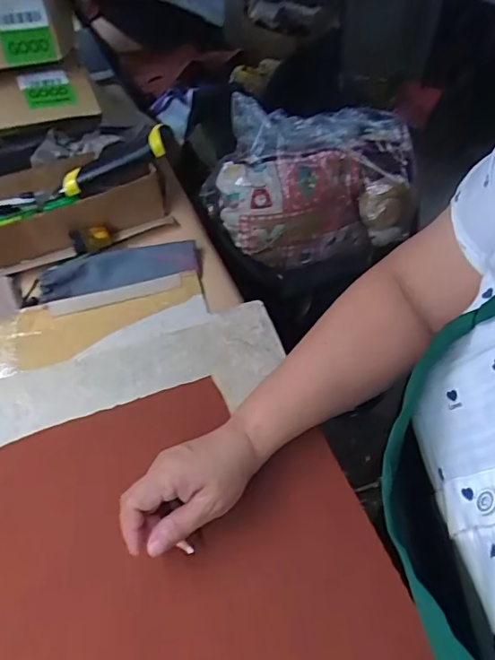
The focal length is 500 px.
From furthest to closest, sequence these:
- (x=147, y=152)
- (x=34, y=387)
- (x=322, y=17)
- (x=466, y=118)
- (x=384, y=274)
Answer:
(x=322, y=17) → (x=466, y=118) → (x=147, y=152) → (x=34, y=387) → (x=384, y=274)

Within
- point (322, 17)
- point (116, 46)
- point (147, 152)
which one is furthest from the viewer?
point (322, 17)

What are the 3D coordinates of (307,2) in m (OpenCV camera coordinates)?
(0.241, -1.322, 2.030)

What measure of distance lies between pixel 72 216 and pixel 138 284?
0.111m

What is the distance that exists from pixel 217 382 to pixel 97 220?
0.813 ft

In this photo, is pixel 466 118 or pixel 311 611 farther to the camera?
pixel 466 118

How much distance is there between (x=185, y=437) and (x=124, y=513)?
0.101m

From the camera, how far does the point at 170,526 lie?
0.352 m

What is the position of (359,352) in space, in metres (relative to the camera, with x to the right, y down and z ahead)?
(0.086, 0.018, 0.389)

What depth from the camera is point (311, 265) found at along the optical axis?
0.664 meters

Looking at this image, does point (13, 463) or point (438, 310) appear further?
point (13, 463)

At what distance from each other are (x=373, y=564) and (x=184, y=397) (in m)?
0.207

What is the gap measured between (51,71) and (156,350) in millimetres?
324

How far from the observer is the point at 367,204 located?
629mm

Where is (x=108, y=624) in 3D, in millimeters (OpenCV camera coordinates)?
(-96, 204, 349)

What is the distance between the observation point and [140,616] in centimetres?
35.0

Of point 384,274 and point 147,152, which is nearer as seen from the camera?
point 384,274

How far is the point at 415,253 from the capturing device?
385 millimetres

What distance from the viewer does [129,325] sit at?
51.1 centimetres

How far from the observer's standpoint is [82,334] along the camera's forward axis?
0.506 meters

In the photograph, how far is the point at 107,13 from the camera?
122.4cm

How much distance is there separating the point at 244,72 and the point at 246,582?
670mm

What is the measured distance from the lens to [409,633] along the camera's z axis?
34.4 cm
